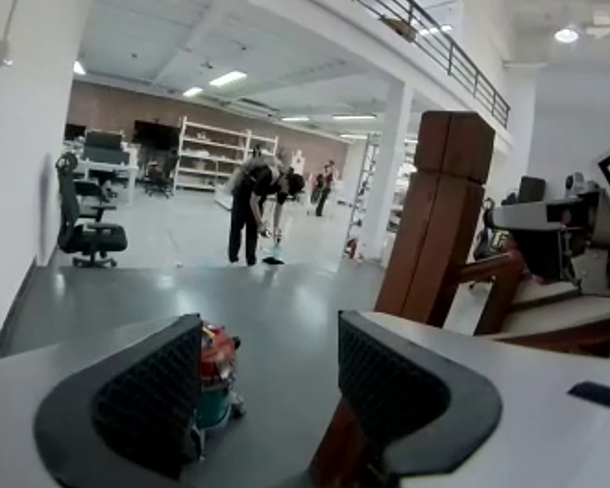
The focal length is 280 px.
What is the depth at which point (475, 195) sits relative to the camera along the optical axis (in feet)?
2.104

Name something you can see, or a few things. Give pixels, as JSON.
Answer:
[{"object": "vacuum", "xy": [215, 366]}]

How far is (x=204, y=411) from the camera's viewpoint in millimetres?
1007

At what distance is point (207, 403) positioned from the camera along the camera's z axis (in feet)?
3.271

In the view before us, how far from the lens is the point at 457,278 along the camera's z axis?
0.687 meters

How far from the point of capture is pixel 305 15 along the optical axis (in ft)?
7.073

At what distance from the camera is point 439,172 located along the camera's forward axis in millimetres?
650

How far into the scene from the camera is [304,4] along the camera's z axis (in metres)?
2.092
